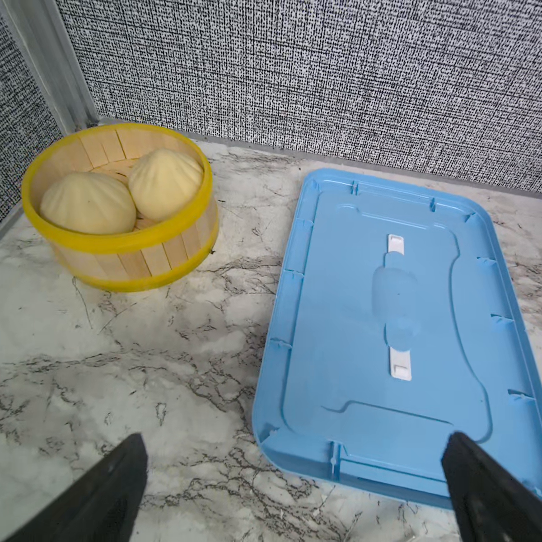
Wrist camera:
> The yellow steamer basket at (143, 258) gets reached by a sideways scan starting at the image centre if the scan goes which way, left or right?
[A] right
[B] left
[B] left
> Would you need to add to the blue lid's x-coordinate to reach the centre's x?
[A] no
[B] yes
[A] no
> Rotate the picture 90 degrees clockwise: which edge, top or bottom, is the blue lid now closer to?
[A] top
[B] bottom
[B] bottom
